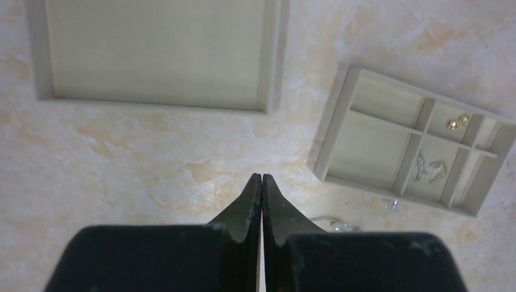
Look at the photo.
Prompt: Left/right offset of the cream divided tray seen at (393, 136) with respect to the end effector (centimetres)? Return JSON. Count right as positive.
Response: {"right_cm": 16.5}

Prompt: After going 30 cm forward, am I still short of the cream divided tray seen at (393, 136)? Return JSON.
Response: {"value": false}

